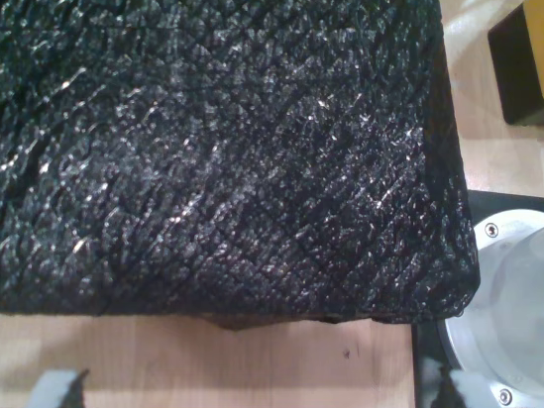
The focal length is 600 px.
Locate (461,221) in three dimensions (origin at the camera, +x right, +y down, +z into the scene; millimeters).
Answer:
(79, 7, 253)

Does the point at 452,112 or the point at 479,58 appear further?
the point at 479,58

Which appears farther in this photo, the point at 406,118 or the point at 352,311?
the point at 406,118

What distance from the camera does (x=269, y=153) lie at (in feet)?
0.750

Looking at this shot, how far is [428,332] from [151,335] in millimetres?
151

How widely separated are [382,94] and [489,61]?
0.578ft

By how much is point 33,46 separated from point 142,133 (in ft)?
0.156

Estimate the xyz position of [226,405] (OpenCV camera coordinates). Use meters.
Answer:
(-0.023, 0.100, 0.298)

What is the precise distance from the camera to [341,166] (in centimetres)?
23.7

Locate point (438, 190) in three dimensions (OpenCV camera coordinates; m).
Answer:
(0.069, -0.006, 0.251)

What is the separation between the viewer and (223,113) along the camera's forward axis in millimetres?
228

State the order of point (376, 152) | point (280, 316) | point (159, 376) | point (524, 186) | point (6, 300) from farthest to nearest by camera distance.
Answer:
point (524, 186) > point (159, 376) > point (376, 152) > point (280, 316) > point (6, 300)

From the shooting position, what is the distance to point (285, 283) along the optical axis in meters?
0.219

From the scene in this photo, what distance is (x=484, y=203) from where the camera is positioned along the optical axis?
362mm

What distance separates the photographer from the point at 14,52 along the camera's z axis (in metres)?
0.212

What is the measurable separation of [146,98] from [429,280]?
0.129 meters

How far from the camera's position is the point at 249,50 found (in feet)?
0.789

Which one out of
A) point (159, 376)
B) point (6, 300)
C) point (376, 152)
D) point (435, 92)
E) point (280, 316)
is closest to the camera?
point (6, 300)

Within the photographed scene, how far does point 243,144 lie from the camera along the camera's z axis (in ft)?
0.743

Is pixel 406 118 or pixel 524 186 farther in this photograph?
pixel 524 186

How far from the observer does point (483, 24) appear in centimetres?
40.2

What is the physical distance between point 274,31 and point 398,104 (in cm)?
6.0

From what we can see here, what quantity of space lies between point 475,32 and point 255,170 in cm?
24.3
